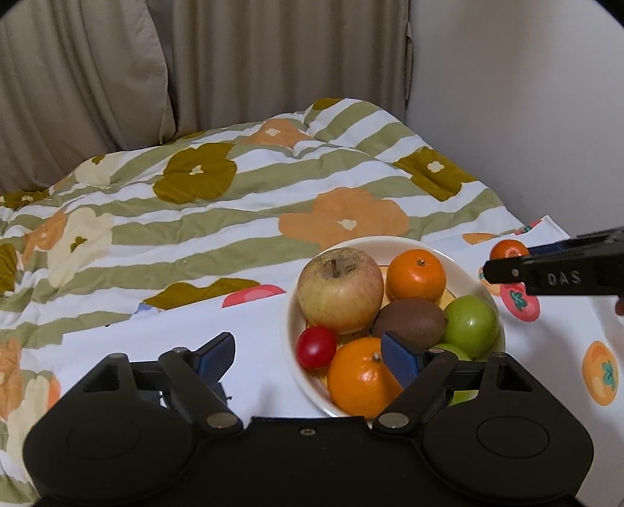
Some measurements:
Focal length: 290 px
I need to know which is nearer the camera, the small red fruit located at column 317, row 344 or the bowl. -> small red fruit
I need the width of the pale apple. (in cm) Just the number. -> 7
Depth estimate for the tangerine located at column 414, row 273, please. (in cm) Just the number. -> 25
